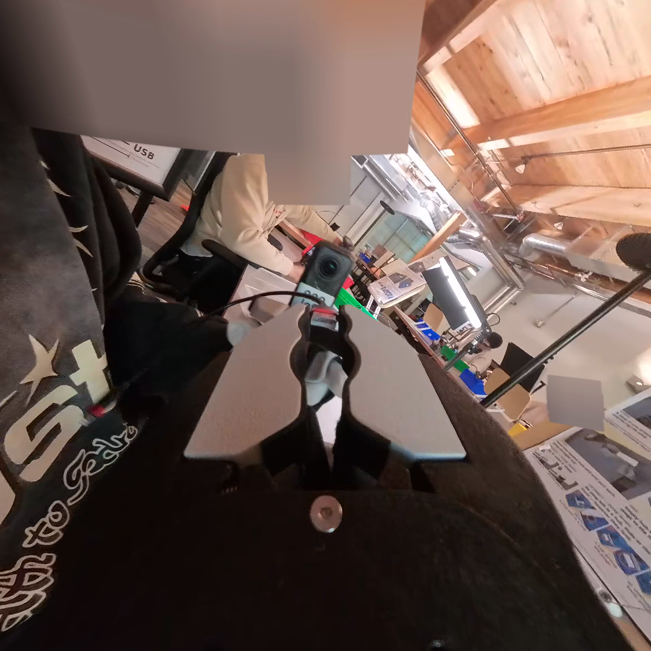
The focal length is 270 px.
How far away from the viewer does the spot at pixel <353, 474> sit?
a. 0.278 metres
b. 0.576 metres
a.

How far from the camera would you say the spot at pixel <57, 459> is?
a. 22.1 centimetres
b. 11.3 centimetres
a.

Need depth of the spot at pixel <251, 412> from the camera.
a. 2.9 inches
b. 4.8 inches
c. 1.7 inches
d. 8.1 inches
a.

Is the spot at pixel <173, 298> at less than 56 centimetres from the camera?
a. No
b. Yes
a.

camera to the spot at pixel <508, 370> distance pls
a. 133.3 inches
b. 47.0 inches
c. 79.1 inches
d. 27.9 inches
c.

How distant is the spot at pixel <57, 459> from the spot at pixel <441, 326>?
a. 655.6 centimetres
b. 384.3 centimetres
b.

